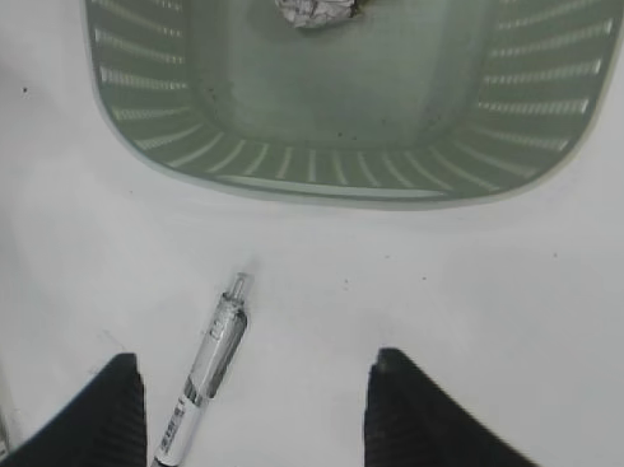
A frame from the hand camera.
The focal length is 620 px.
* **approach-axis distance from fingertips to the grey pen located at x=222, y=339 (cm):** 13.6
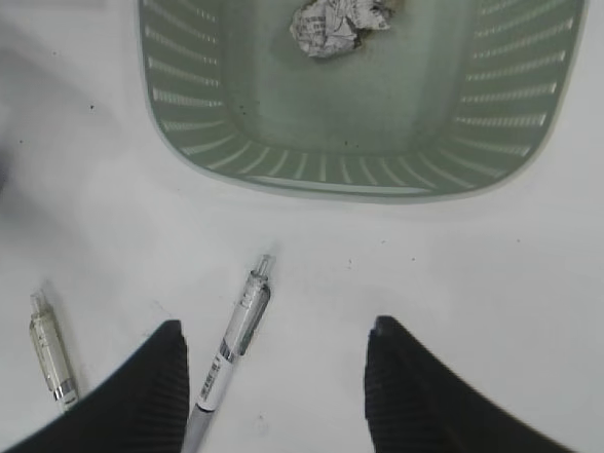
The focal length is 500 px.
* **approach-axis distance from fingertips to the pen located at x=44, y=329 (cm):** 14.4
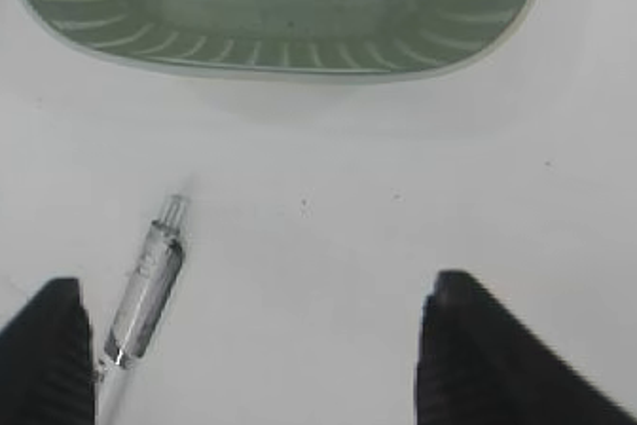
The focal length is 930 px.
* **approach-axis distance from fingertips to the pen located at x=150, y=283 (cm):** 17.9
